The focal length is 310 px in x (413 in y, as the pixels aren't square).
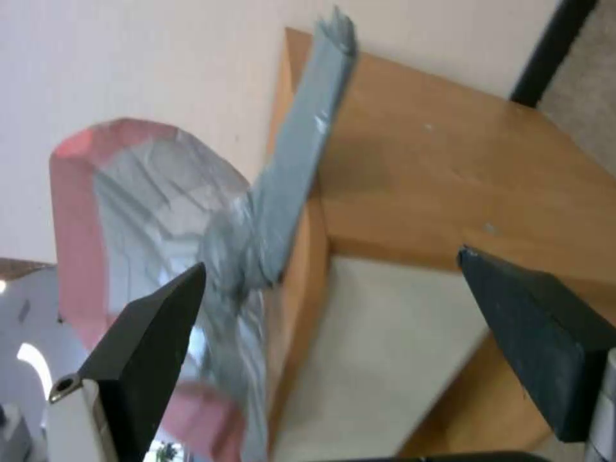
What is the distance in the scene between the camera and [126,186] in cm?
23.7

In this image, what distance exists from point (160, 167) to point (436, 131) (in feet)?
0.943

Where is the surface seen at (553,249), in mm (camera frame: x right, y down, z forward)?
(215, 12, 270)

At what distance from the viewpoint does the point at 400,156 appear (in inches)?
11.38

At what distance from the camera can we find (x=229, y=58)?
0.460 meters

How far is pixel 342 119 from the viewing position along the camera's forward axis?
11.94 inches

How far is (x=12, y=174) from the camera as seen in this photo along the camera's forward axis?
499mm

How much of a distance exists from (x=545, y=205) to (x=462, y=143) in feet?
0.310

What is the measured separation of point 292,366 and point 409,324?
104mm

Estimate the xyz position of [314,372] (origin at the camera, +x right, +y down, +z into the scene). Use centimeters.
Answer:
(0.5, 9.0, 26.7)

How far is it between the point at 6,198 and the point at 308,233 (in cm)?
59.9

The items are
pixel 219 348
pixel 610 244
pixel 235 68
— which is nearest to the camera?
pixel 219 348

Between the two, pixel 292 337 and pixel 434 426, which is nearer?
pixel 292 337

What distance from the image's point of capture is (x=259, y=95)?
49.1cm

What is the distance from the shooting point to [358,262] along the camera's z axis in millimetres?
212

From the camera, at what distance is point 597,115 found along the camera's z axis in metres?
0.446

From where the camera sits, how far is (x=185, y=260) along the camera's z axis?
0.783 feet

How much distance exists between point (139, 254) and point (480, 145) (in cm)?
36.6

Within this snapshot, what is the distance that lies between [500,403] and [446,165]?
0.345m

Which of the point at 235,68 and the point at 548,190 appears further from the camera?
the point at 235,68

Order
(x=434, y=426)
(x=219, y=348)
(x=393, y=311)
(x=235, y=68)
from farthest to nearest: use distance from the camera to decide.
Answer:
(x=434, y=426) → (x=235, y=68) → (x=393, y=311) → (x=219, y=348)

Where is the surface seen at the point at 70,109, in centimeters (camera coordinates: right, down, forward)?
(-36.0, -14.0, 46.5)

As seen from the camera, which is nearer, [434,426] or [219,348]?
[219,348]
